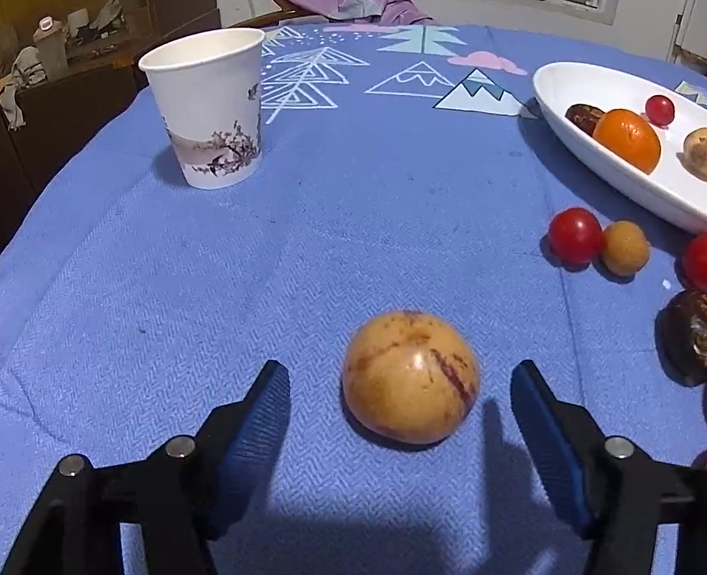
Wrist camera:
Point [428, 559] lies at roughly 10 cm from the camera.
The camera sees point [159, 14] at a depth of 80 cm.
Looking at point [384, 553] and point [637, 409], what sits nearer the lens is point [384, 553].
